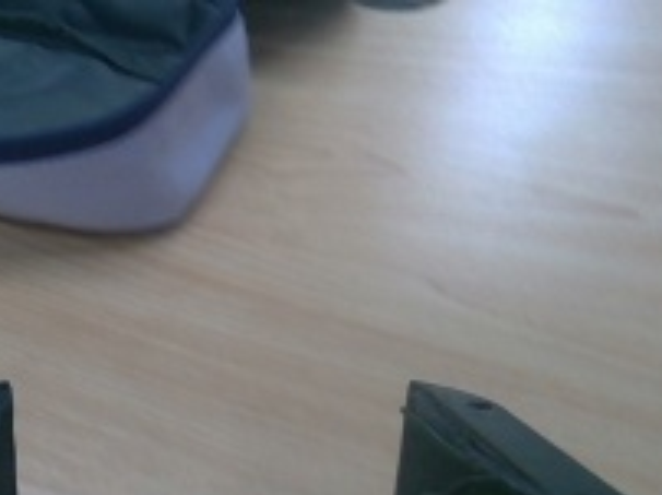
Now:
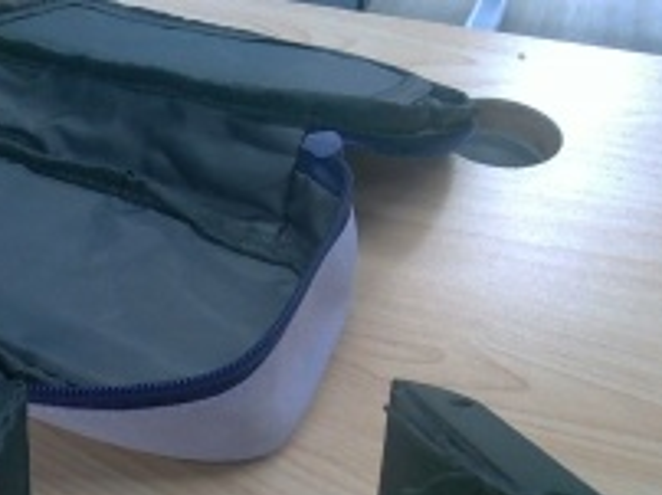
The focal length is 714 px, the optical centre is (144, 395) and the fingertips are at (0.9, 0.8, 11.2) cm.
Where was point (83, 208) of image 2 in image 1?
[7, 54]
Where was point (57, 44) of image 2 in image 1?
out of view
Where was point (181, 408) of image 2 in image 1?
[74, 159]
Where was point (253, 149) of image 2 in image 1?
out of view
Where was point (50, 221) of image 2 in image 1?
out of view
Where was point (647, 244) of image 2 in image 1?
[532, 64]
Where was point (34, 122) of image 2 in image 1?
out of view
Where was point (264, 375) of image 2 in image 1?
[154, 139]
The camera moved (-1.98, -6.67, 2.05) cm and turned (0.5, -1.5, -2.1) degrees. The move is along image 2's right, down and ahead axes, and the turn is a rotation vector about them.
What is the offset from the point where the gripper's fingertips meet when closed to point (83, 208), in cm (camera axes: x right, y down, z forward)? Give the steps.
Match in image 1: (7, 54)
Lens distortion: small
Without the rotation = (7, 54) rotated by (-0.5, 1.5, 2.1) degrees = (39, 59)
Disparity in y = 59 - 208 = -149 px
Pixels from centre = 59 - 395 = -336 px
Depth = (focal length · move down - pixels from centre · move ahead) / disparity = (714 · (-6.67) - (-336) · 2.05) / (-149) = (-4762.38 - (-688.8)) / (-149) = -4073.58 / (-149) = 27.3 cm
Right of the camera = (x - centre x) · depth / focal length = (83 - 144) · 27.3 / 714 = -2.3 cm
Down from the camera = (y - centre y) · depth / focal length = (208 - 395) · 27.3 / 714 = -7.2 cm
Offset = (right, down, depth) - fingertips = (-2.3, -7.2, 27.3) - (0.9, 0.8, 11.2) = (-3.2, -8.0, 16.1) cm
Between the fingers? no
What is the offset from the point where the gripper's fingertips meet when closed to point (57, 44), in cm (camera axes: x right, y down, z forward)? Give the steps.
Match in image 1: out of view, so can't triangulate
Estimated depth ≈ 28.1 cm
Right of the camera = (x - centre x) · depth / focal length = (57 - 144) · 28.1 / 714 = -3.4 cm
Down from the camera = (y - centre y) · depth / focal length = (44 - 395) · 28.1 / 714 = -13.8 cm
Offset = (right, down, depth) - fingertips = (-3.4, -13.8, 28.1) - (0.9, 0.8, 11.2) = (-4.3, -14.6, 16.9) cm
Between the fingers? no
